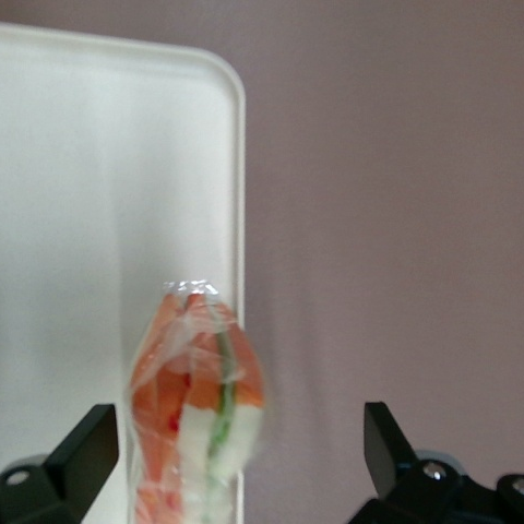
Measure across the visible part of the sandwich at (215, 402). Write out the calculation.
True span ≈ 5.6 cm
Opposite edges: (130, 402), (263, 402)
Span in pixels = 263 - 130 = 133 px
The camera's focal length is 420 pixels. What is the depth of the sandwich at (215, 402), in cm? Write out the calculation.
Depth = focal length × true span / span in pixels = 420 × 5.6 / 133 = 17.7 cm
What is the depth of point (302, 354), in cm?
27.7
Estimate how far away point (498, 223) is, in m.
0.33
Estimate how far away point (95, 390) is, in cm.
24.4
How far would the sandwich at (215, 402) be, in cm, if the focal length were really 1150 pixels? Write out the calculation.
Depth = focal length × true span / span in pixels = 1150 × 5.6 / 133 = 48.4 cm
